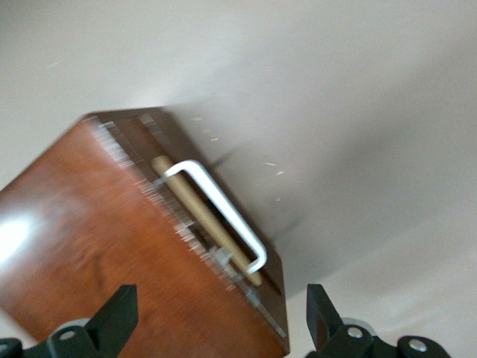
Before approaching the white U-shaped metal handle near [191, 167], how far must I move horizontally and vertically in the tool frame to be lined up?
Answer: 47 mm left, 64 mm up.
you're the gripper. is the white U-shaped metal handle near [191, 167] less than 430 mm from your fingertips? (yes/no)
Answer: Yes.
